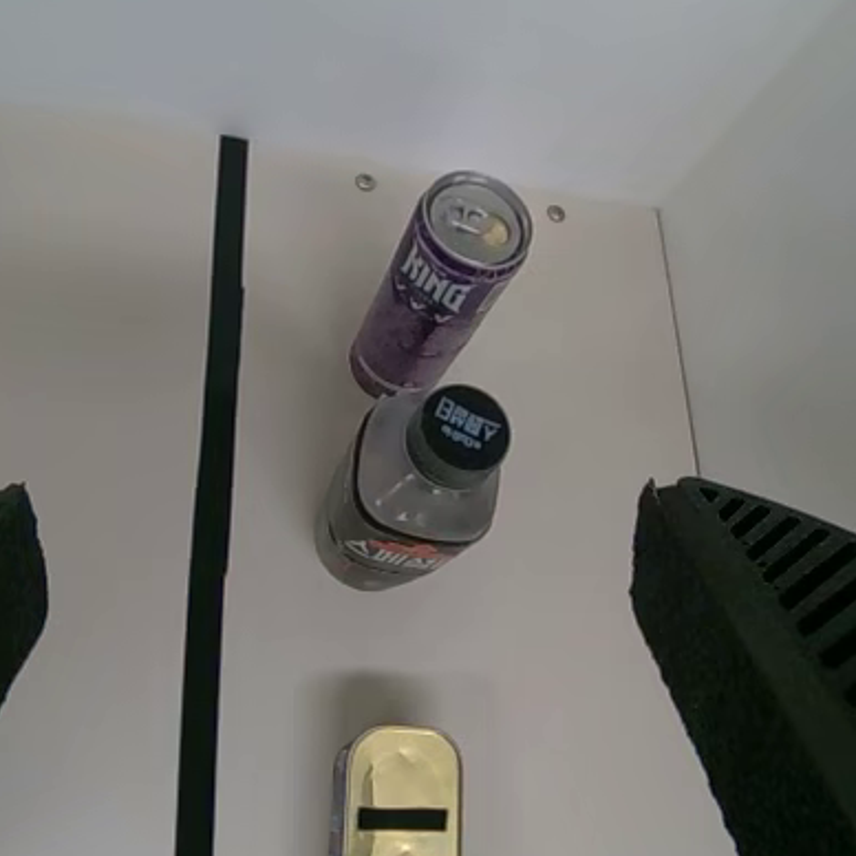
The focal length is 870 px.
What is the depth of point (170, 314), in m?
0.51
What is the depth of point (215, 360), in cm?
50.9
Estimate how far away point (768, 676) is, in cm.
7.3
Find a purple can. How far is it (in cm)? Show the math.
Position in the image: (466, 241)
Opposite edges: (392, 266), (484, 312)
Span in pixels = sqrt((484 - 392)^2 + (312 - 266)^2) = 103 px
Real span ≈ 5.1 cm
Distance from the camera = focal length * real span / span in pixels = 870 * 5.1 / 103 = 43.1 cm
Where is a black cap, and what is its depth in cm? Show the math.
Position in the image: (459, 431)
Opposite edges: (421, 472), (493, 400)
Span in pixels = sqrt((493 - 421)^2 + (472 - 400)^2) = 102 px
Real span ≈ 4.1 cm
Distance from the camera = focal length * real span / span in pixels = 870 * 4.1 / 102 = 35.0 cm
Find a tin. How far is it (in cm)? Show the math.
Position in the image: (396, 782)
Opposite edges: (329, 844), (459, 844)
Span in pixels = 459 - 329 = 130 px
Real span ≈ 6.1 cm
Distance from the camera = focal length * real span / span in pixels = 870 * 6.1 / 130 = 40.8 cm
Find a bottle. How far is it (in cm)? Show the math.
Position in the image: (411, 497)
Opposite edges: (342, 459), (490, 517)
Span in pixels = sqrt((490 - 342)^2 + (517 - 459)^2) = 159 px
Real span ≈ 7.2 cm
Distance from the camera = focal length * real span / span in pixels = 870 * 7.2 / 159 = 39.4 cm
